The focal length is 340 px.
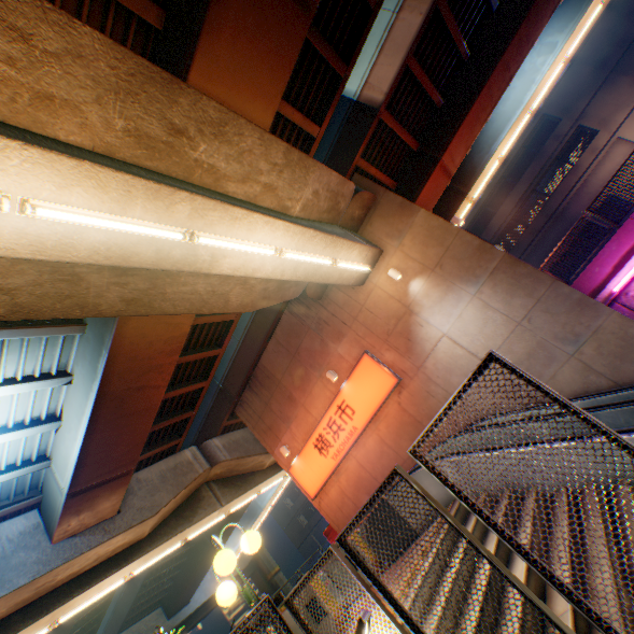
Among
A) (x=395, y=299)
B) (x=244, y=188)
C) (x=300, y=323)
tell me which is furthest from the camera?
(x=300, y=323)

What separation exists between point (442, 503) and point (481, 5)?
55.8 ft

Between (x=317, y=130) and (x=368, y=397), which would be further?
(x=368, y=397)

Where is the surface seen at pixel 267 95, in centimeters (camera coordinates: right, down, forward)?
(-105, -467, 741)

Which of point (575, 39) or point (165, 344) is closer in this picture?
point (165, 344)

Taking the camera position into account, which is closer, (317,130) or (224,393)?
(317,130)

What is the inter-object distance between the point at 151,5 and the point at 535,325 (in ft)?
37.4

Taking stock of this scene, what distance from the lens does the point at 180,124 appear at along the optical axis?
5.70 metres

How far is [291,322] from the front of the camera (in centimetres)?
1488

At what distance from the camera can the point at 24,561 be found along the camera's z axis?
34.0 ft

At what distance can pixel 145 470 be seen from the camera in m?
14.6

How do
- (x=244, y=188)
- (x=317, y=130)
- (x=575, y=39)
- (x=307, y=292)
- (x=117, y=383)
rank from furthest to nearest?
1. (x=575, y=39)
2. (x=307, y=292)
3. (x=317, y=130)
4. (x=117, y=383)
5. (x=244, y=188)

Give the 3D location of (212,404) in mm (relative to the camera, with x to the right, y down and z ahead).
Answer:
(-5556, 4668, 18195)

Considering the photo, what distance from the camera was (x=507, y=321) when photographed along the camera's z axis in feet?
33.6

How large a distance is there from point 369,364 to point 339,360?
4.63ft

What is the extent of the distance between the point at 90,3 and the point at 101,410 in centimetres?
872

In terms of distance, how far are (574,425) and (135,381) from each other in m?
10.8

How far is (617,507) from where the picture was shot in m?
4.99

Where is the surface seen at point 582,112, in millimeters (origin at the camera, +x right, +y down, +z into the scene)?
(21762, -16687, 28764)

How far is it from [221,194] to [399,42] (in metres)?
9.61

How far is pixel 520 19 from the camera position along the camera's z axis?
12.9 m

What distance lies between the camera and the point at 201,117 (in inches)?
232

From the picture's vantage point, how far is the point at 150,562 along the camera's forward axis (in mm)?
13863
